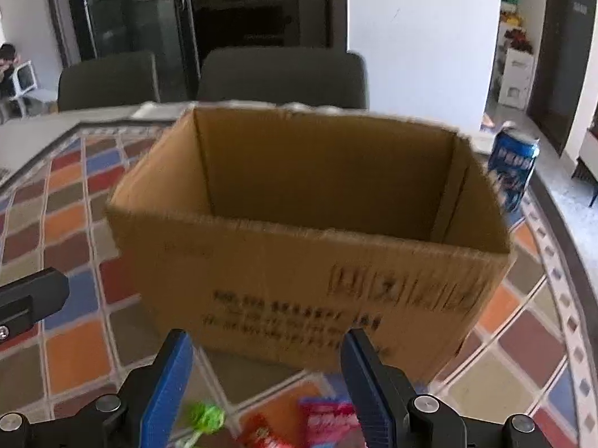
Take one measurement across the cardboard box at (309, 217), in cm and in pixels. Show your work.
True size ≈ 19.8 cm
Edge pixels: (294, 366), (321, 113)
Size in the image = √((321 - 294)² + (366 - 113)²) = 254 px
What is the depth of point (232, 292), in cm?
20.6
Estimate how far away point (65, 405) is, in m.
0.24
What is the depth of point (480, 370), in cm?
24.3
